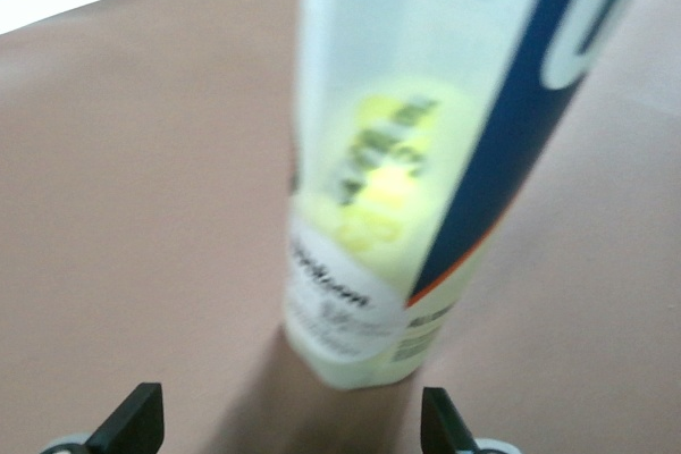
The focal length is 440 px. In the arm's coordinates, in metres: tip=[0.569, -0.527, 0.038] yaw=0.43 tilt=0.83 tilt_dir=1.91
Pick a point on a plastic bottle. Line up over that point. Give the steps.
Plastic bottle: pixel (392, 159)
Spot straight below the gripper: (291, 447)
Gap right in the picture ≈ 0.018 m
Gap up in the picture ≈ 0.020 m
Picture right, in the arm's axes = (cos(yaw), sin(yaw)) = (cos(0.43), sin(0.43)) = (0.909, 0.417)
Picture up, in the arm's axes = (-sin(yaw), cos(yaw)) = (-0.417, 0.909)
Move = gap right × picture right + gap up × picture up = 0.018 × (0.909, 0.417) + 0.020 × (-0.417, 0.909) = (0.008, 0.026) m
New position = tip + move = (0.569, -0.527) + (0.008, 0.026) = (0.577, -0.501) m
Distance to move = √(0.008² + 0.026²) = 0.027 m
Lined up to begin with (within 0.02 m)? 0.027 ≥ 0.02, so no
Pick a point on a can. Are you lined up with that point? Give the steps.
Can: pixel (409, 199)
Spot straight below the gripper: (291, 447)
Gap right in the picture ≈ 0.025 m
Gap up in the picture ≈ 0.018 m
Picture right, in the arm's axes = (cos(yaw), sin(yaw)) = (cos(0.43), sin(0.43)) = (0.909, 0.417)
Picture up, in the arm's axes = (-sin(yaw), cos(yaw)) = (-0.417, 0.909)
Move = gap right × picture right + gap up × picture up = 0.025 × (0.909, 0.417) + 0.018 × (-0.417, 0.909) = (0.015, 0.027) m
New position = tip + move = (0.569, -0.527) + (0.015, 0.027) = (0.584, -0.500) m
Distance to move = √(0.015² + 0.027²) = 0.031 m
Lined up (within 0.02 m)? 0.031 ≥ 0.02, so no
